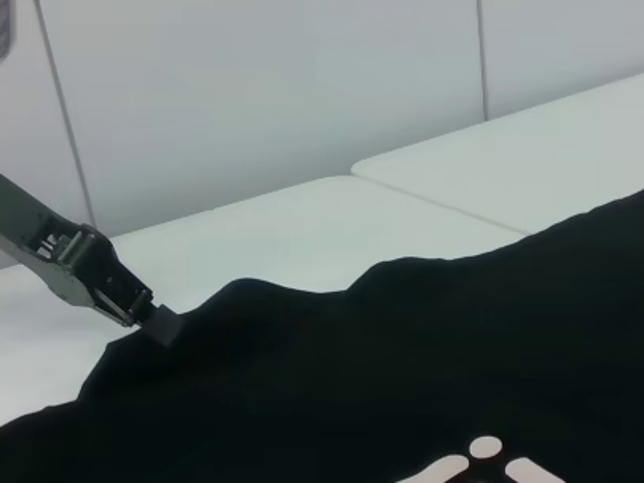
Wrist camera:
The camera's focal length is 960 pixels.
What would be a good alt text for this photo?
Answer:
A robot gripper reaches the edge of a black cloth with a pale print, spread on a white table.
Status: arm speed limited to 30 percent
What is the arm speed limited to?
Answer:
30 percent
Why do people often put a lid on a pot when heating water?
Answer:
A lid keeps heat in, so the water boils faster.
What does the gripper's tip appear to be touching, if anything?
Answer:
The edge of the black fabric
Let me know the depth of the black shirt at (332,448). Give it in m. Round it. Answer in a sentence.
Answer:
I'd estimate 0.42 metres.
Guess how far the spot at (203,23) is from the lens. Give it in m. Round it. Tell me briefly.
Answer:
0.81 metres from the camera.
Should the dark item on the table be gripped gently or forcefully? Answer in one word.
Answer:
Gently
